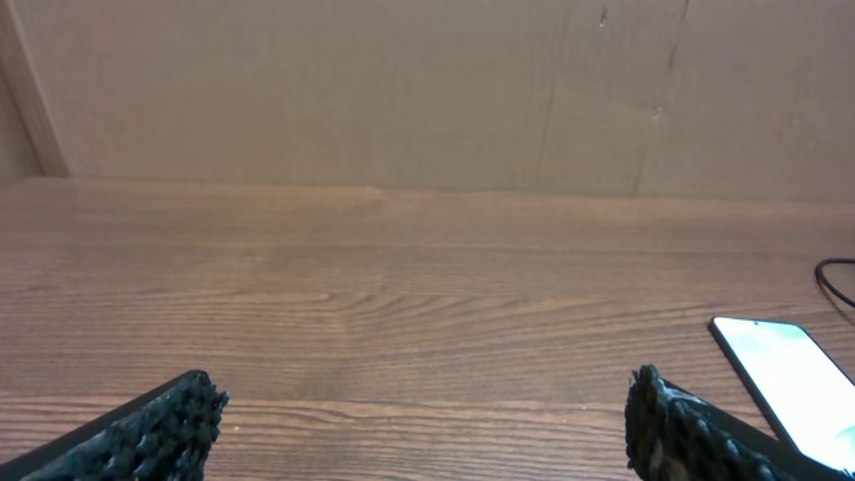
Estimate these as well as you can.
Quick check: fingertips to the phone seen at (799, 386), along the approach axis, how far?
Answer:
~0.165 m
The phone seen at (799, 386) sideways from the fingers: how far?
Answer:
0.272 m to the right
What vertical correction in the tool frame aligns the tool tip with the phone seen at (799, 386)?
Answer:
0.162 m down
